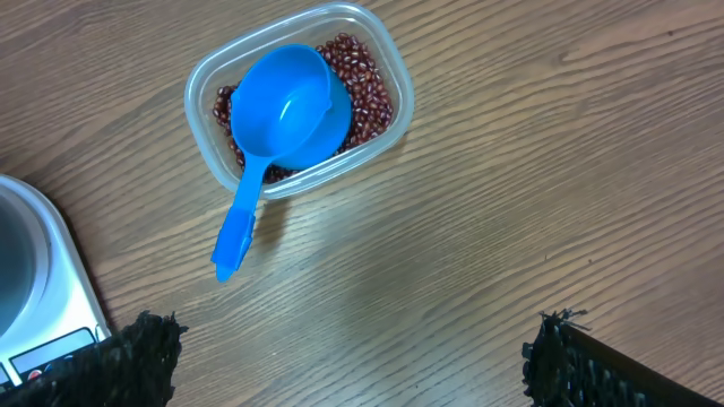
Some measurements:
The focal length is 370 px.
(1) In this image, is the blue scoop at pixel x=290, y=96 less than 10 centimetres from the tips of the fingers? Yes or no?
Solution: No.
(2) In this image, is the scale at pixel x=53, y=323 less than 24 centimetres from the tips of the fingers? Yes or no?
Solution: No.
(3) In this image, is the bowl at pixel x=310, y=27 less than 48 centimetres from the tips of the fingers? Yes or no?
Solution: Yes.
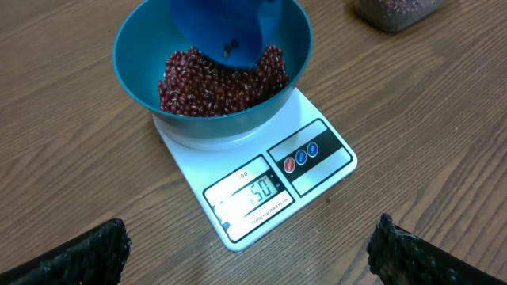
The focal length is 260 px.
(4) In this image, is the blue scoop at pixel x=227, y=27 less than 6.9 centimetres from the tips of the fingers? Yes or no?
Solution: No.
(5) In this image, is the scale at pixel x=257, y=172 less than 30 centimetres from the tips of the fingers? Yes or no?
Solution: Yes.
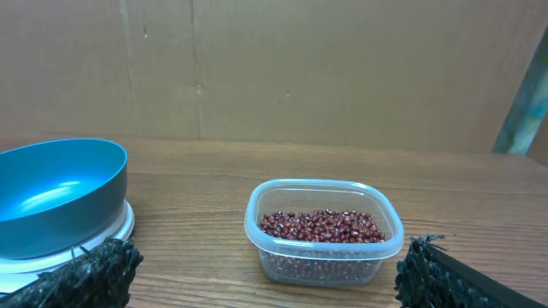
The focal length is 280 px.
(6) In this image, is the scale at pixel x=20, y=270 less than 67 centimetres from the tips of the fingers? Yes or no?
Solution: Yes.
(7) In this image, is the blue bowl at pixel x=63, y=175 less than 25 centimetres from the tips of the fingers? Yes or no?
Solution: No.
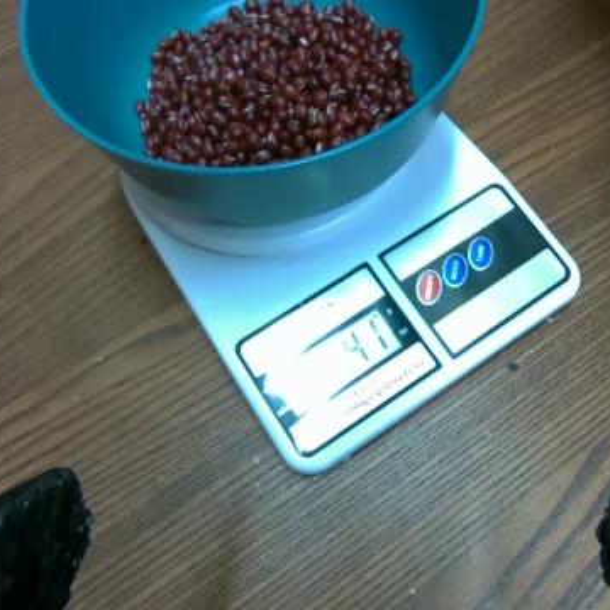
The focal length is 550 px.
(8) In this image, is the scale at pixel x=356, y=302 less than 20 centimetres from the tips of the fingers? Yes or no?
Solution: Yes.
(9) In this image, is the bowl at pixel x=88, y=41 less than 50 centimetres from the tips of the fingers? Yes or no?
Solution: Yes.
